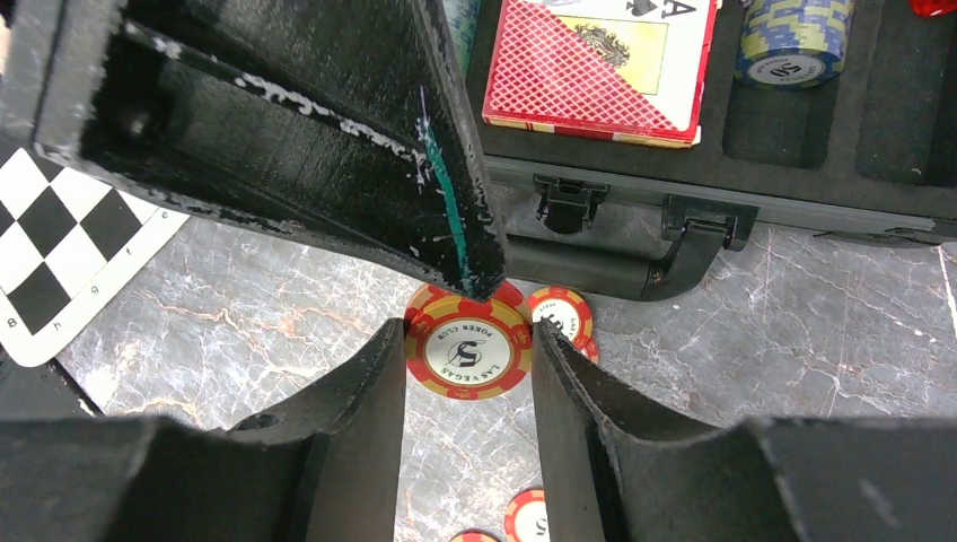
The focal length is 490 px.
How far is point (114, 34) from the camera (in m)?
0.07
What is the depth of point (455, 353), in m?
0.15
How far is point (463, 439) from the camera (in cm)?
28.0
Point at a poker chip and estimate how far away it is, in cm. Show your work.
Location: (560, 305)
Endpoints: (533, 294), (592, 329)
Apparent size = sqrt((592 - 533)^2 + (329 - 294)^2) = 69 px
True size ≈ 3.7 cm
Depth = focal length * true size / apparent size = 490 * 3.7 / 69 = 26.3 cm
